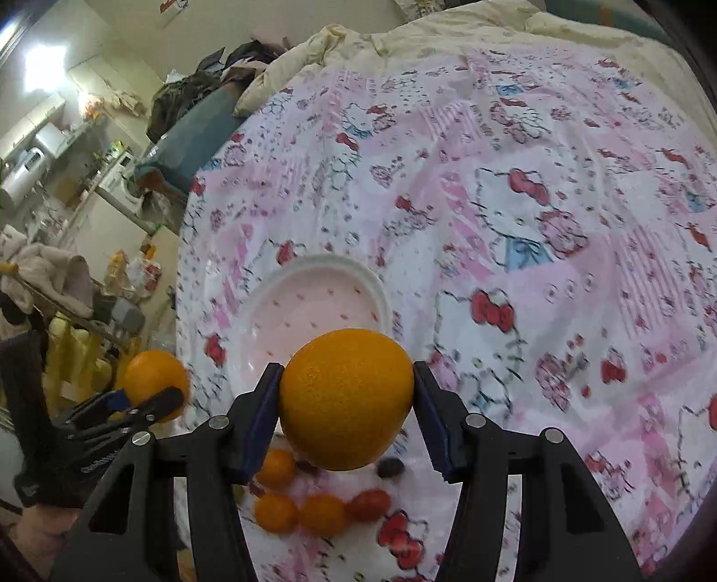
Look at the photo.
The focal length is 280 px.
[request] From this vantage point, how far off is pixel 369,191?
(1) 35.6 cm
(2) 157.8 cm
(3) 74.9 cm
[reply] (1) 35.6 cm
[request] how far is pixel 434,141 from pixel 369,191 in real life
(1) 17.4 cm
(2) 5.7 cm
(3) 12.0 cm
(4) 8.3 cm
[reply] (3) 12.0 cm
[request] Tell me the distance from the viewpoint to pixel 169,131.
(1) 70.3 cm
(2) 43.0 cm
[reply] (2) 43.0 cm
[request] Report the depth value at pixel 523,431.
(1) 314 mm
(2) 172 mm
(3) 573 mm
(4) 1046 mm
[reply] (2) 172 mm
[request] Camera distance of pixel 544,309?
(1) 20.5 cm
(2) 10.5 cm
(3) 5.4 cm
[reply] (1) 20.5 cm
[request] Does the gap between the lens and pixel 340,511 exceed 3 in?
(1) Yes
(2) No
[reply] (1) Yes
